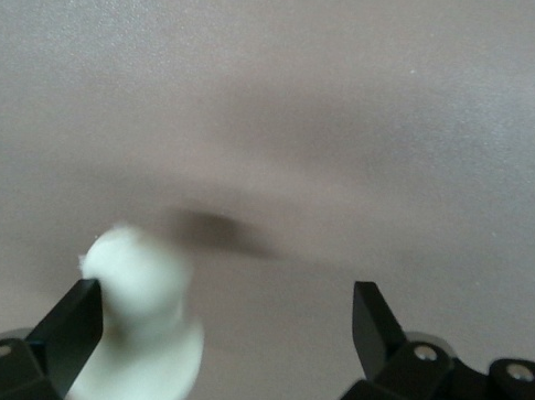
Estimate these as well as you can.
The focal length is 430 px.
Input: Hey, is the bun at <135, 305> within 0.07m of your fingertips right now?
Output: yes
